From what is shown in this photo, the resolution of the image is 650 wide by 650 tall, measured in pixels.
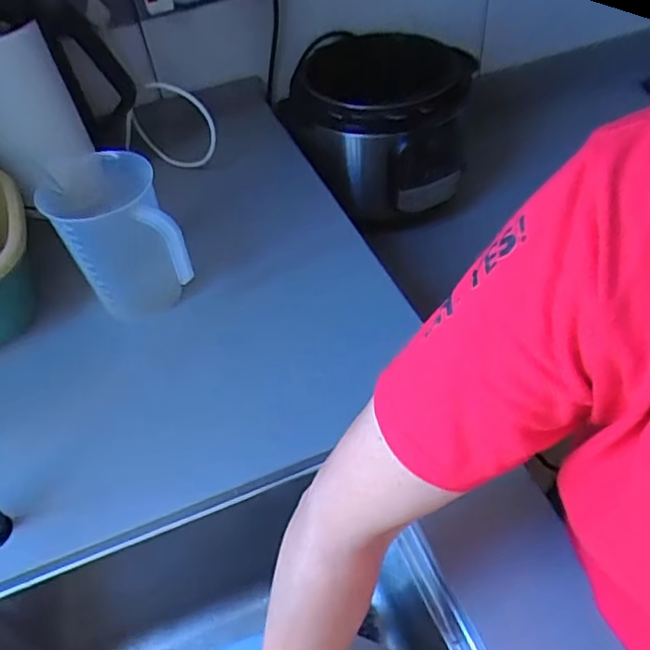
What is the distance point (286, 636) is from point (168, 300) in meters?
0.42

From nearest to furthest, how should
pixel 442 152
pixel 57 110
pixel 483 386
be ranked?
1. pixel 483 386
2. pixel 57 110
3. pixel 442 152

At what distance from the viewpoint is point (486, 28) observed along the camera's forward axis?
1151 mm

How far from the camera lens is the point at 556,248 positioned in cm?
24.7

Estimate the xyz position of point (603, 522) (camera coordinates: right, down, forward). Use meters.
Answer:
(0.150, 0.106, 0.322)

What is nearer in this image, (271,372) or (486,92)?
(271,372)

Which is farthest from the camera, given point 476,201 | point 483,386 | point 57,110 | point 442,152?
point 476,201

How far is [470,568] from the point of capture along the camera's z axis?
50.5 centimetres

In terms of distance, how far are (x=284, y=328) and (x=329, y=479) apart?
458 mm

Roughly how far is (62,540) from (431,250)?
2.481 feet

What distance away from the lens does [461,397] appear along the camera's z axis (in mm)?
295

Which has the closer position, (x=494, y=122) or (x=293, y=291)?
(x=293, y=291)

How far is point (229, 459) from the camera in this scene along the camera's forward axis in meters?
0.86

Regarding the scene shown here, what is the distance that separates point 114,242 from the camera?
24.35 inches

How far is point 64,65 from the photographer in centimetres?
76.3

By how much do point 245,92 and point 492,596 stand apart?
89.4 centimetres

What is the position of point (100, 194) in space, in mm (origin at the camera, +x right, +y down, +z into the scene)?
(-252, -147, 672)

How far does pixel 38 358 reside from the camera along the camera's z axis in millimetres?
691

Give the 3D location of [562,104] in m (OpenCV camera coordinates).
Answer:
(0.466, -0.431, 1.175)

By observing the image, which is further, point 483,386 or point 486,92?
point 486,92

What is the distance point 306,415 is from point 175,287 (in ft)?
1.02

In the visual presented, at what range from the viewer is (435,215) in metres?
1.06

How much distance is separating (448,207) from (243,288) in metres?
0.47
